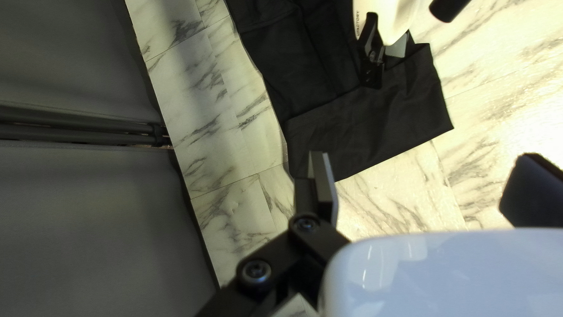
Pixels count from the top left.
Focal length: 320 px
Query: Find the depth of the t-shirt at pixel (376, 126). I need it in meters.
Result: 0.519 m
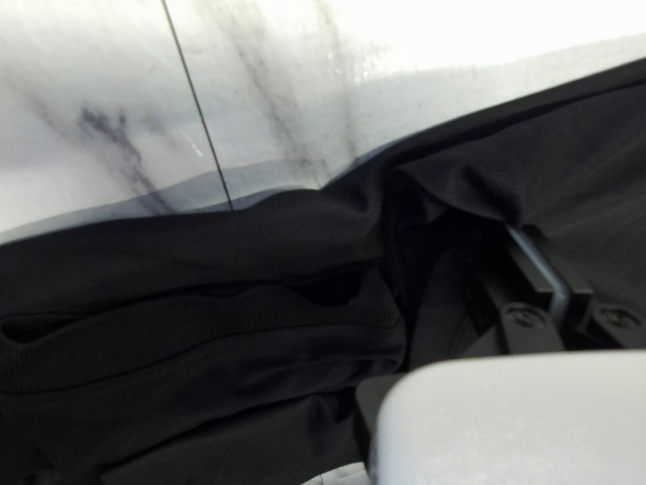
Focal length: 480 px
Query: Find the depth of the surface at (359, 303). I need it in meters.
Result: 0.198 m
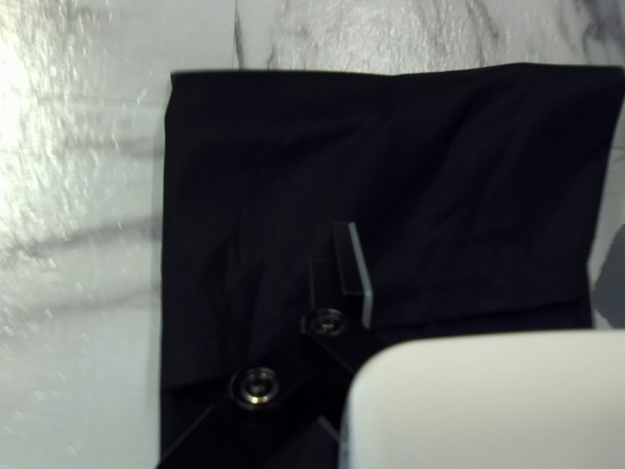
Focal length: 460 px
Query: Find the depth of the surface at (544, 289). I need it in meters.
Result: 0.271 m
